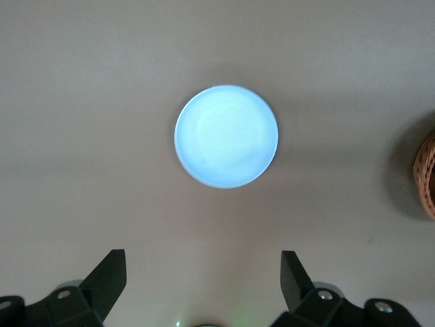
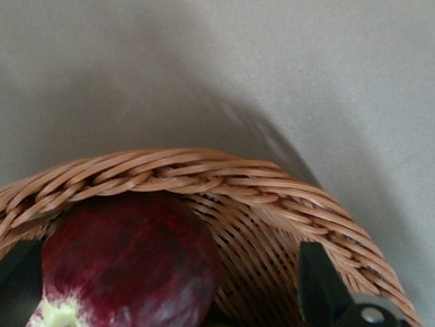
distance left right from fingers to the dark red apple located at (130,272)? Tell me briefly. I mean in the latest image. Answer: For the dark red apple located at (130,272): 1.7 centimetres left.
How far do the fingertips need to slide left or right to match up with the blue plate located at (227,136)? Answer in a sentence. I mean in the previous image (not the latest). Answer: It's 2.5 centimetres right.
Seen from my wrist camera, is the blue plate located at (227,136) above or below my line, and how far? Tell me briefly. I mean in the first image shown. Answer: Roughly 9.1 centimetres up.
